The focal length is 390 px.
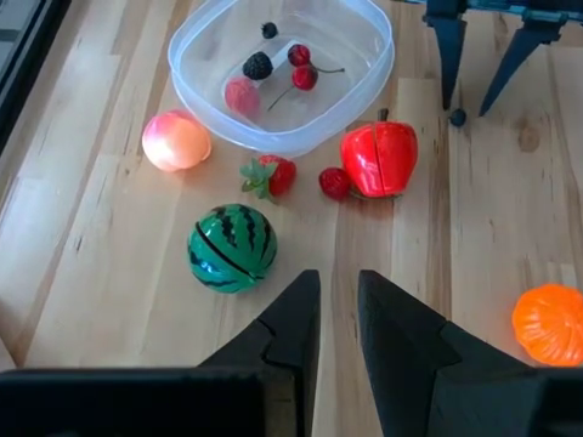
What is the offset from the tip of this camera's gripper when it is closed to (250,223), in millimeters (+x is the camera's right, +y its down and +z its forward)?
(-42, -16, 153)

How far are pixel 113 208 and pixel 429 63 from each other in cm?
31.0

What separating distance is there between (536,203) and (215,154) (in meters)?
0.265

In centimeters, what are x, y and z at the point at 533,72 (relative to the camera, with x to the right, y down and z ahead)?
(21.8, -13.1, 34.1)

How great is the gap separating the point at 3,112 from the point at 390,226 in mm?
374

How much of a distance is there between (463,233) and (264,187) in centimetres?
15.7

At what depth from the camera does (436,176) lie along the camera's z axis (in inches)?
12.37

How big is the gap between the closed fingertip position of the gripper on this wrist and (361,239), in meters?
0.197

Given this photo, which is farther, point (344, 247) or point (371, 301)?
point (344, 247)

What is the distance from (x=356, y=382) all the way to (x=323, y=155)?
18.0cm

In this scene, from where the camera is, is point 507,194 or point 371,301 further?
point 507,194

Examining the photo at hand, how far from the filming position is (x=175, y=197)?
337 millimetres

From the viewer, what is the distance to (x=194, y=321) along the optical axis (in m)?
0.294

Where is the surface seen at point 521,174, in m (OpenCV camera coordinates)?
(0.185, -0.036, 0.306)

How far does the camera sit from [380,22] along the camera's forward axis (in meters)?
0.378

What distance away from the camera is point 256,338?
0.067 meters

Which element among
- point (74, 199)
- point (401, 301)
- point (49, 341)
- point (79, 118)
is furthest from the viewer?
point (79, 118)

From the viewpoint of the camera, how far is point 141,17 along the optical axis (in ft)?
1.402

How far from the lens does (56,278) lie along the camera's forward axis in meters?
0.322

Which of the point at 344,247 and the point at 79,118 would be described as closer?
the point at 344,247

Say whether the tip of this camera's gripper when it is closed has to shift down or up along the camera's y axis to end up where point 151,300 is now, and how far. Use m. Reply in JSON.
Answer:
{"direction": "down", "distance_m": 0.043}

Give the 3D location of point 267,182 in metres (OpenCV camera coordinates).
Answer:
(-0.018, -0.028, 0.306)

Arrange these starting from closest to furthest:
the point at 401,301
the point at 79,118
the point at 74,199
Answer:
the point at 401,301 → the point at 74,199 → the point at 79,118

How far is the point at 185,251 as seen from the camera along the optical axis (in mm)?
317

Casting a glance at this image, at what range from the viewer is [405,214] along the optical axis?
30.5 centimetres

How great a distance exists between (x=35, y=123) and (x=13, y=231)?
11.2 centimetres

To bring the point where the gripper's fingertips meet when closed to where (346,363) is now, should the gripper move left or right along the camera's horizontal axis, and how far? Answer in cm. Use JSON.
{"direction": "right", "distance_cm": 2.3}
